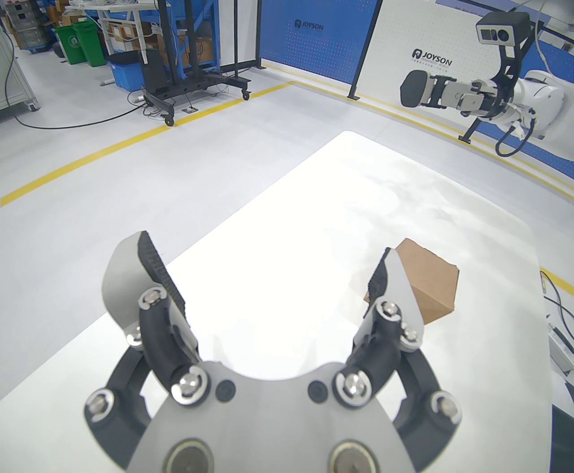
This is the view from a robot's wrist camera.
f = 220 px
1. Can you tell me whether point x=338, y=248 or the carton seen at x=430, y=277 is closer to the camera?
It looks like the carton seen at x=430, y=277 is nearer.
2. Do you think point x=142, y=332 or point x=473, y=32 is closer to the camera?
That would be point x=142, y=332.
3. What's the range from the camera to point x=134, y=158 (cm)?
Roughly 145.2 centimeters from the viewpoint.
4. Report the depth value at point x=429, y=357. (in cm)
Estimated at 28.7 centimeters.
